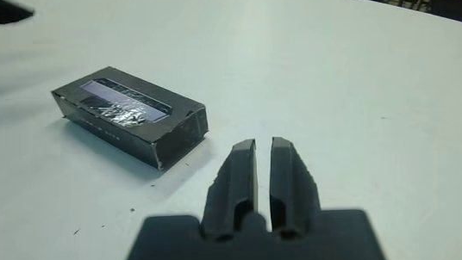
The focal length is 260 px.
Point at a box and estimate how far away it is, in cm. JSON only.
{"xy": [145, 119], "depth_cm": 18.2}
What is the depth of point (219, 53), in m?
0.323
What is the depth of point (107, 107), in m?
0.190
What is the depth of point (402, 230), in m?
0.163
